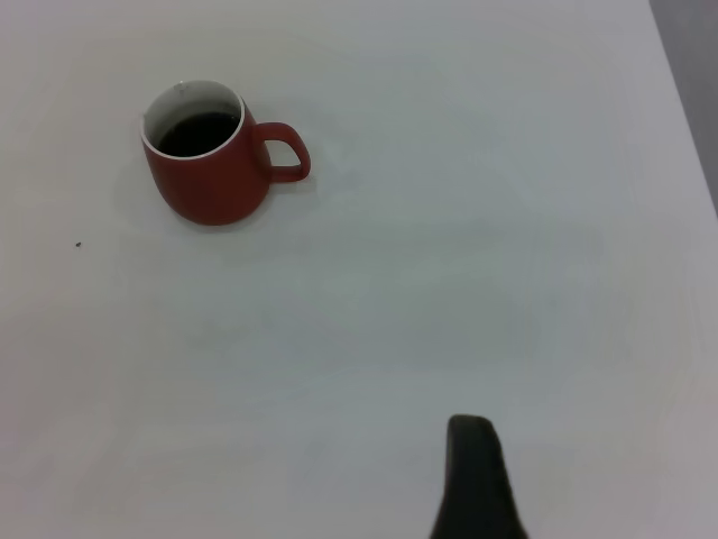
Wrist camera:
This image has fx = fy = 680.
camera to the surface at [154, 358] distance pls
20.3 in
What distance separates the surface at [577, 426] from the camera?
19.0 in
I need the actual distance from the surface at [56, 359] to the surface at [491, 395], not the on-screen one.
12.8 in
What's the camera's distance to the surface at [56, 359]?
20.4 in
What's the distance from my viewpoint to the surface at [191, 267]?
21.8 in
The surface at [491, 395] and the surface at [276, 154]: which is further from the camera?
the surface at [276, 154]
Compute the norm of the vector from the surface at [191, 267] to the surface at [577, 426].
12.5 in
